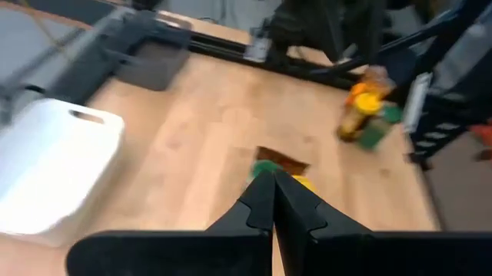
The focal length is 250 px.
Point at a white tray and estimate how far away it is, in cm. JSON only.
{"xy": [60, 146], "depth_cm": 42.7}
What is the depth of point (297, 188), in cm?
8.4
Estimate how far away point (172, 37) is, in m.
0.66
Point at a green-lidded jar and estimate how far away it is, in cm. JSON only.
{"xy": [378, 127], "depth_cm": 50.9}
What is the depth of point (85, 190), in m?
0.33
